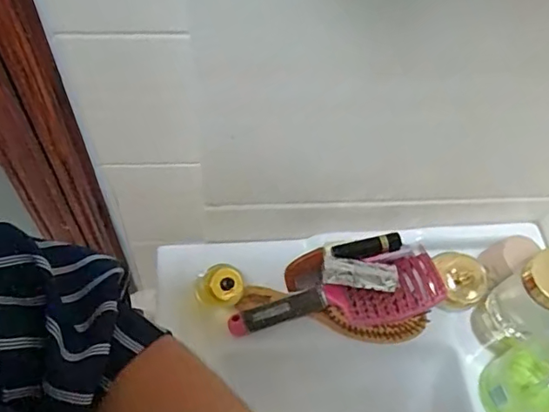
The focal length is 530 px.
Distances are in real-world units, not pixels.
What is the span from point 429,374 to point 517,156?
26.4cm

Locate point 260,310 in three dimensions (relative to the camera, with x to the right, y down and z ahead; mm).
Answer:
(-16, 114, 580)

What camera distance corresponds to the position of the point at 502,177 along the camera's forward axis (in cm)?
57.2

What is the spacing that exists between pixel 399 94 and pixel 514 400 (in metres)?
0.35

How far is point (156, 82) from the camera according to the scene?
2.557 feet

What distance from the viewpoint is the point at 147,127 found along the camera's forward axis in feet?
2.85

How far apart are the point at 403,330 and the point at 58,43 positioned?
0.58m

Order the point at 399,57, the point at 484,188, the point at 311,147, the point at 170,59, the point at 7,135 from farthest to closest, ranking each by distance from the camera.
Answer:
the point at 7,135 > the point at 170,59 > the point at 484,188 > the point at 311,147 > the point at 399,57

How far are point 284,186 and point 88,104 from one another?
17.25 inches

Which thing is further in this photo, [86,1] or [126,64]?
[126,64]

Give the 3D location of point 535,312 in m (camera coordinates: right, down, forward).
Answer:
(0.266, 0.108, 0.556)

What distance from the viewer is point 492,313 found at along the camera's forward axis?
601 millimetres

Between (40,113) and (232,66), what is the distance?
0.979ft

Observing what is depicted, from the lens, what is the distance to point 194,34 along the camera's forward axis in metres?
0.69

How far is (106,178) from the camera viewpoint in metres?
0.98

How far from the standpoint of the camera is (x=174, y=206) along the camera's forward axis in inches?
42.14

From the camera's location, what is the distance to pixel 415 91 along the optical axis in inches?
17.64

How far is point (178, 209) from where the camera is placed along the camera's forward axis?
1080 millimetres

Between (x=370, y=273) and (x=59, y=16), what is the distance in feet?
1.63

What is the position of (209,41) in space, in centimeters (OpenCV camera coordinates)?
(-8.9, -22.4, 71.0)

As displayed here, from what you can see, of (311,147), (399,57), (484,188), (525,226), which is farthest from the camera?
(525,226)

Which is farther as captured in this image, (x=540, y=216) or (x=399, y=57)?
(x=540, y=216)

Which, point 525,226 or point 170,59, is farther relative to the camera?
point 170,59
